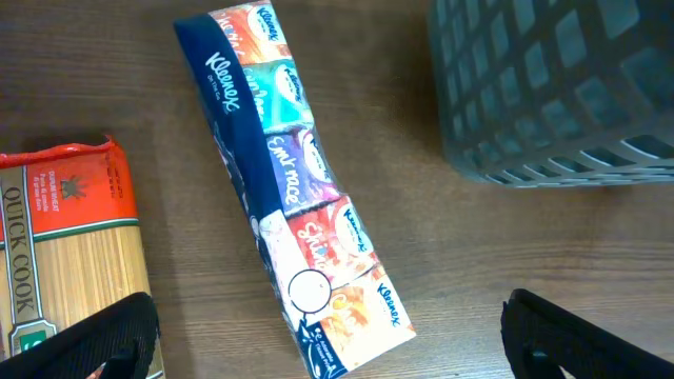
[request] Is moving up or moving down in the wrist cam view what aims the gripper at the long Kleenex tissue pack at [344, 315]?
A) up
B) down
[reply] B) down
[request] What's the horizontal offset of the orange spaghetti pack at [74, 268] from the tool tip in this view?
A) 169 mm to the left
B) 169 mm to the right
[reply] A) 169 mm to the left
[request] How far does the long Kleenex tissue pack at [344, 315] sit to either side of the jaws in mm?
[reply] 5 mm to the right
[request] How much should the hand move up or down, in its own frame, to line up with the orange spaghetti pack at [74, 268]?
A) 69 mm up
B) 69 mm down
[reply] B) 69 mm down
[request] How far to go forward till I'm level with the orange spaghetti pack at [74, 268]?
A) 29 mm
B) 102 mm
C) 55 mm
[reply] B) 102 mm
